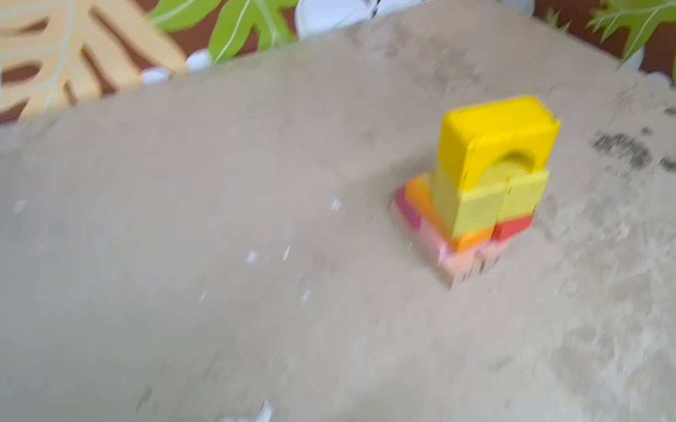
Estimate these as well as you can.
I'd like the distance from the camera to the yellow arch block located at (498, 140). In centimeters, please. Just the number.
20.4
If you measured straight from point (320, 304) to the yellow arch block located at (498, 140) with a ruler, what would you get? In centimeters, please. Just the number.
14.1
I'd like the distance from the camera to point (180, 221). In centimeters, please. Just the number.
32.3
Which object lies further away from the lens, point (320, 304) or point (140, 239)?
point (140, 239)
